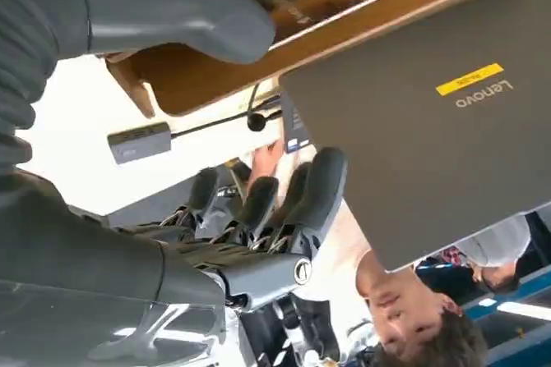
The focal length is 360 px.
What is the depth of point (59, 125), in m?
0.338
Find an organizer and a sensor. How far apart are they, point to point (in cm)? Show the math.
Organizer: pixel (198, 75), depth ≈ 16.6 cm
Sensor: pixel (139, 143), depth ≈ 41.9 cm
Offset across the image ≈ 12.5 cm
Depth offset = 41.9 − 16.6 = 25.3 cm
Straight-line distance = √(offset across the image² + depth offset²) = √(12.5² + 25.3²) = 28.2 cm
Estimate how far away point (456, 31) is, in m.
0.402
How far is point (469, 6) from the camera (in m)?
0.417
